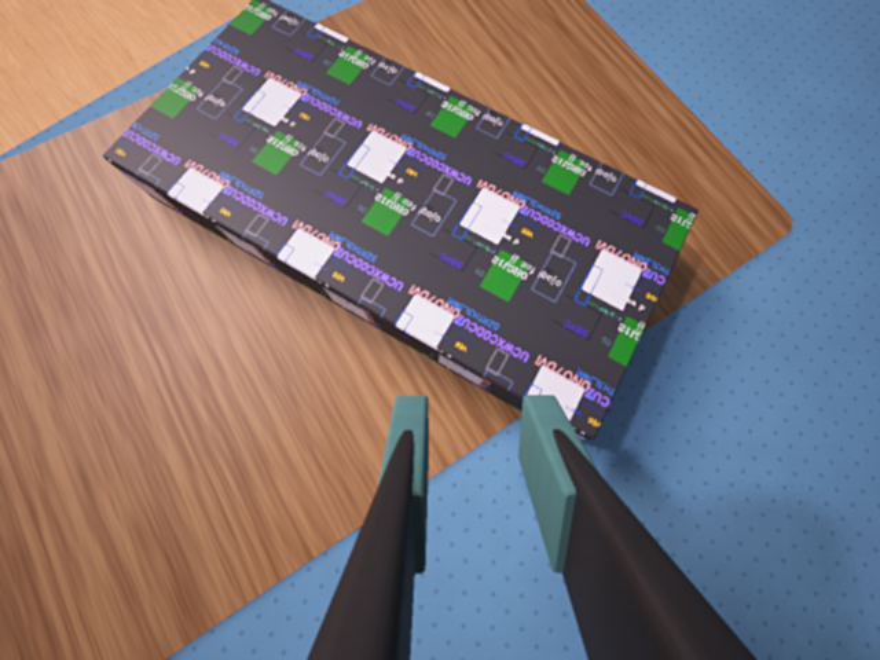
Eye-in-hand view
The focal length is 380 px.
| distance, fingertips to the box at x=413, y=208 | 103 millimetres |
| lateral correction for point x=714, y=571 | right 108 millimetres |
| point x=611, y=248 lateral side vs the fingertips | right |
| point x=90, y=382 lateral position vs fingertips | left 171 millimetres |
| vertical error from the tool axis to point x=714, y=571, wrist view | down 93 millimetres |
